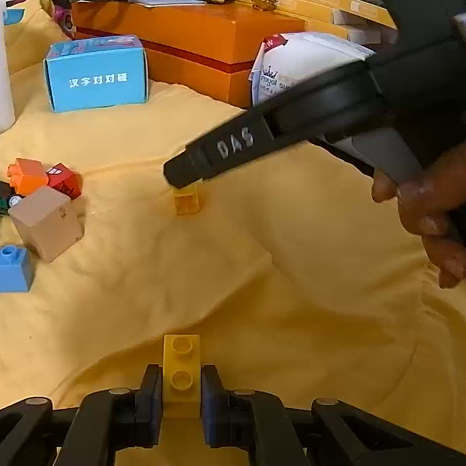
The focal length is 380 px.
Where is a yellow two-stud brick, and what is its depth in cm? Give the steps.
Location: (181, 370)
Edge pixels: (180, 334), (183, 420)
Size in pixels = sqrt((183 - 180)^2 + (420 - 334)^2) = 86 px
Real size: about 3.1 cm
Depth = focal length * real size / size in pixels = 380 * 3.1 / 86 = 13.7 cm
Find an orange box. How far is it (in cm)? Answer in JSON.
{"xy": [196, 45], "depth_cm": 32.3}
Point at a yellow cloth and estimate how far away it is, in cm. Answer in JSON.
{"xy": [232, 273], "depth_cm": 19.8}
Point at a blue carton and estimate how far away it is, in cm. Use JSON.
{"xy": [95, 73], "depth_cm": 31.3}
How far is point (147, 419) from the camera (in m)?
0.10
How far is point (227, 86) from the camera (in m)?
0.33
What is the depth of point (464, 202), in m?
0.11
